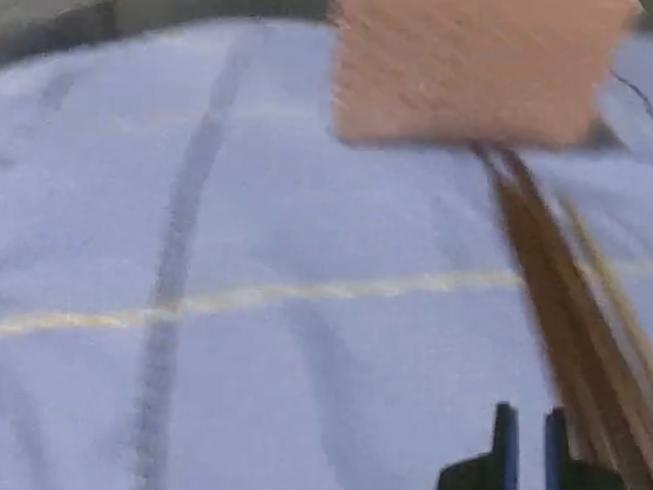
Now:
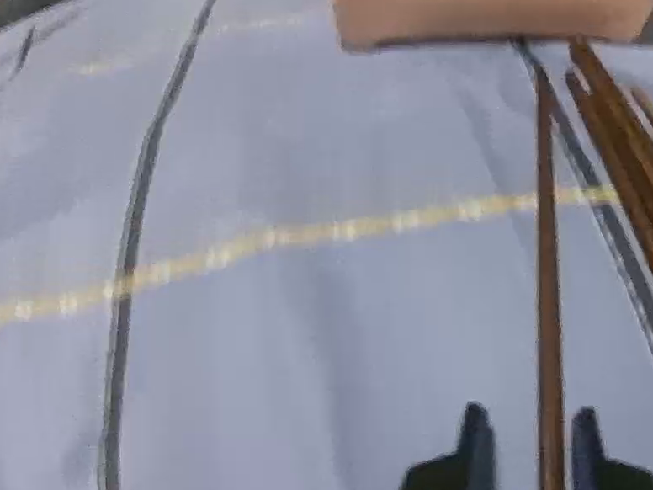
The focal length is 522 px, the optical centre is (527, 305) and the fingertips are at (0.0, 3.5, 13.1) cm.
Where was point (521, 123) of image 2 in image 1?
[474, 215]
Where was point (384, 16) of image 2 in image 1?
[376, 121]
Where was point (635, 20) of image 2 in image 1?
[574, 133]
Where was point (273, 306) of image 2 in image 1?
[283, 340]
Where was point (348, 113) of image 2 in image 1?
[344, 199]
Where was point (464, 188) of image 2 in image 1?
[430, 265]
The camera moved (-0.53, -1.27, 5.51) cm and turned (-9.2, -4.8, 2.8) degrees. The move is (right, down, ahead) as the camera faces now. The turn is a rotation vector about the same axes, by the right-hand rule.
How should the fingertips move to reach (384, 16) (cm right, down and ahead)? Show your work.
Same point in image 1: (376, 121)
Lens distortion: too large to triangulate
Estimated depth ≈ 19.6 cm
Right of the camera ≈ -6.2 cm
Down from the camera ≈ -12.6 cm
Offset = (right, down, depth) − fingertips = (-6.2, -12.6, 19.6) − (0.0, 3.5, 13.1) = (-6.2, -16.1, 6.5) cm
Between the fingers? no
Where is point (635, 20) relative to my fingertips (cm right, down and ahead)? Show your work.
Same point in image 1: (574, 133)
Lens distortion: too large to triangulate
Estimated depth ≈ 22.8 cm
Right of the camera ≈ 5.4 cm
Down from the camera ≈ -14.2 cm
Offset = (right, down, depth) − fingertips = (5.4, -14.2, 22.8) − (0.0, 3.5, 13.1) = (5.4, -17.7, 9.7) cm
Between the fingers? no
